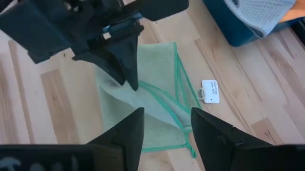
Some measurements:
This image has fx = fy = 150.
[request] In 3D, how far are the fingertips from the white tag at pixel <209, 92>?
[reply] 235 mm from the fingertips.
